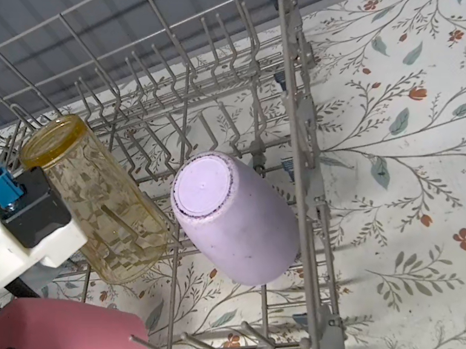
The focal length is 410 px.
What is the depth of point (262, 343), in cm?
34.2
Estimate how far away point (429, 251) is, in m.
0.332
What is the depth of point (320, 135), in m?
0.434
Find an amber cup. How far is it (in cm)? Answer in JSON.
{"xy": [100, 201], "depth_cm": 34.6}
